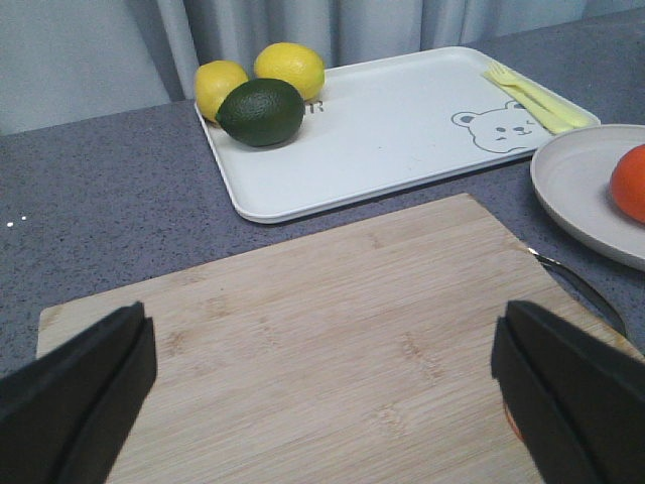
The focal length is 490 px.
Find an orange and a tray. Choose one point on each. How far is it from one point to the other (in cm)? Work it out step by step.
Orange: at (628, 176), depth ≈ 37.6 cm
Tray: at (404, 121), depth ≈ 53.8 cm
Gap across the image ≈ 16.0 cm
Depth gap = 53.8 − 37.6 = 16.2 cm
Straight-line distance = √(gap across the image² + depth gap²) = √(16.0² + 16.2²) = 22.8 cm
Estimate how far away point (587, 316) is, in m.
0.307
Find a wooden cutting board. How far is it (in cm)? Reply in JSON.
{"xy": [324, 357], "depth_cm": 29.2}
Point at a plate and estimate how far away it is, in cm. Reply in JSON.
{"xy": [571, 166], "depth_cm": 45.1}
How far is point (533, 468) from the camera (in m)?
0.239
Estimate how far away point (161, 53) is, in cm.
59.2
